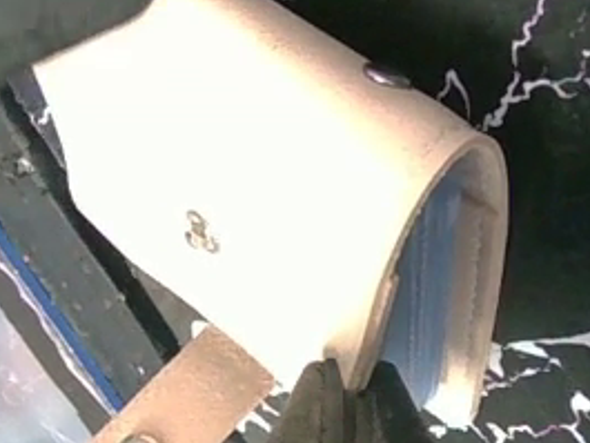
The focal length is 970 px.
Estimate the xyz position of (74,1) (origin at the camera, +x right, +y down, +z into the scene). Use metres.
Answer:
(-0.022, -0.023, 0.102)

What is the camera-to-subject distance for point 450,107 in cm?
13.1

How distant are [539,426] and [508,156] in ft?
0.181

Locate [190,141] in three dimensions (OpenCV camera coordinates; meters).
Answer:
(-0.016, -0.012, 0.154)

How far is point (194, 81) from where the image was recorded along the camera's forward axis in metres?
0.144

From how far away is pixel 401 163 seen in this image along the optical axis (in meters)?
0.120

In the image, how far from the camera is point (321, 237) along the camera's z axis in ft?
0.450

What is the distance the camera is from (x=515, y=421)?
165 millimetres

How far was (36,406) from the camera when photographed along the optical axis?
0.468 metres

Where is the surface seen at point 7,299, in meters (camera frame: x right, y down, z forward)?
(-0.108, 0.030, 0.372)

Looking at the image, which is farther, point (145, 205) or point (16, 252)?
point (16, 252)

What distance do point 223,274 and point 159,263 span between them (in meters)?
0.023

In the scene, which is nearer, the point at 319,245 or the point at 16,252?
the point at 319,245

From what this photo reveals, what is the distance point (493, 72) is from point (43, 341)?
0.942 ft

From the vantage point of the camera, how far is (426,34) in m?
0.127

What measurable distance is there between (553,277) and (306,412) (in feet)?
0.141

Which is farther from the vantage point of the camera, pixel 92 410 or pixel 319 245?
pixel 92 410

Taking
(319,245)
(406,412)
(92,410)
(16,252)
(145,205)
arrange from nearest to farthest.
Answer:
(406,412), (319,245), (145,205), (16,252), (92,410)

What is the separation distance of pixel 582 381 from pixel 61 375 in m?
0.279

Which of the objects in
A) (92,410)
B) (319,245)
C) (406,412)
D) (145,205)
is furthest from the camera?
(92,410)

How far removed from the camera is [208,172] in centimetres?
15.3

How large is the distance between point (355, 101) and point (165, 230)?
6.3 centimetres

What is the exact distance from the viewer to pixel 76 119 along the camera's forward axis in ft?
0.591
